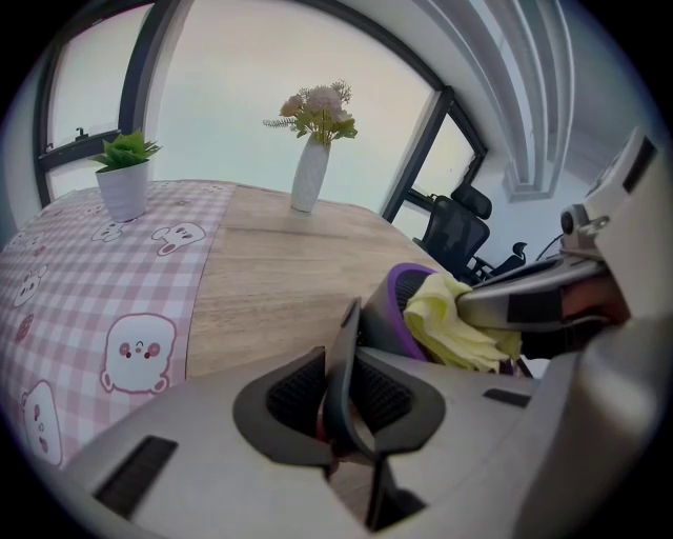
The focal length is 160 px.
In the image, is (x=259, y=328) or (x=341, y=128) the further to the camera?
(x=341, y=128)

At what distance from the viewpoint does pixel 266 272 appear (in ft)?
0.645

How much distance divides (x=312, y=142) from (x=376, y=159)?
0.850 m

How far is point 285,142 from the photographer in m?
0.690

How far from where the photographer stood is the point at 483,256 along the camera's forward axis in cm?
147.2

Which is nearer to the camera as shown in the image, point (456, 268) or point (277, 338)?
point (277, 338)

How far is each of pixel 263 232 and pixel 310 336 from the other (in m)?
0.205

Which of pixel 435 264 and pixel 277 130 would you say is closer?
pixel 435 264

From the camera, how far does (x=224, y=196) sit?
1.092 ft

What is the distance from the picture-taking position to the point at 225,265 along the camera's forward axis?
0.584ft

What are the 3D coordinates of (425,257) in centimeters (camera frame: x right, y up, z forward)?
(29.1, 3.8, 47.3)

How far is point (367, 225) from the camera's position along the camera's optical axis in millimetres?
501

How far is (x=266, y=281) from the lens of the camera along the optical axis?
0.185 meters

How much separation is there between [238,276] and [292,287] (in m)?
0.069

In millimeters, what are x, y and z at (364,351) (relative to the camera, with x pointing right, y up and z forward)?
(18, -50, 90)

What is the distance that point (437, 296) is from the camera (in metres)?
0.099

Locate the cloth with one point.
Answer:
[449,328]

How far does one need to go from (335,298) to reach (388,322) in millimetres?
109
